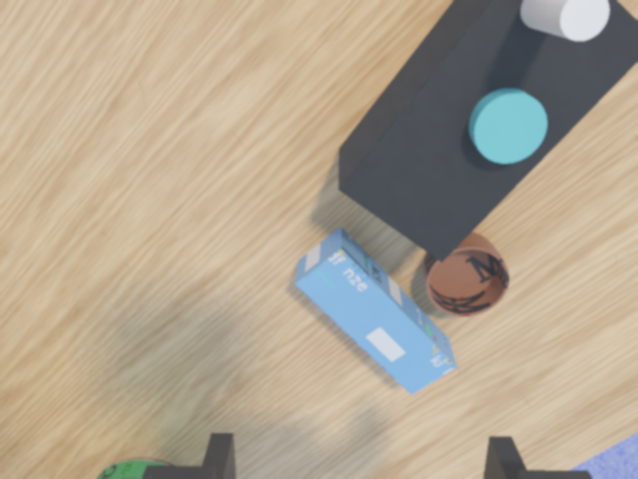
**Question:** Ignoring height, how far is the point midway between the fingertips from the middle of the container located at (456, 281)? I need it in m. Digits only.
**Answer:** 0.047

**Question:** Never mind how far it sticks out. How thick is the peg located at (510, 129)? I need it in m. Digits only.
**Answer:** 0.020

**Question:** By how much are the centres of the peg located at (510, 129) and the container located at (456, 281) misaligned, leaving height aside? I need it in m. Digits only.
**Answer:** 0.074

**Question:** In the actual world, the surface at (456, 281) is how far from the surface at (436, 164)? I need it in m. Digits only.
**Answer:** 0.083

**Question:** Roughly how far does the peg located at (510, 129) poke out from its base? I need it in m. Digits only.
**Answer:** 0.007

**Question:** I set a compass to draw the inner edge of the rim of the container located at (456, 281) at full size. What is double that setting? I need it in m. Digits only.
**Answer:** 0.031

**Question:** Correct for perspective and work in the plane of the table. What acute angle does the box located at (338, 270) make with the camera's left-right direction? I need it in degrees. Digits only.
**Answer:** 48

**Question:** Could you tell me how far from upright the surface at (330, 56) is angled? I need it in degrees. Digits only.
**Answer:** 90

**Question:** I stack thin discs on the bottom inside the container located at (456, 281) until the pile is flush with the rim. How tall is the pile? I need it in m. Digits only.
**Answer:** 0.012

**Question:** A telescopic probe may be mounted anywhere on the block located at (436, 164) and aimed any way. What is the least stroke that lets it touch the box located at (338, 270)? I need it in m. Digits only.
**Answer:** 0.027

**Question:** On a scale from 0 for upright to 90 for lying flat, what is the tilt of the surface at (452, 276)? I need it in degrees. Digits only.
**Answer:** 90

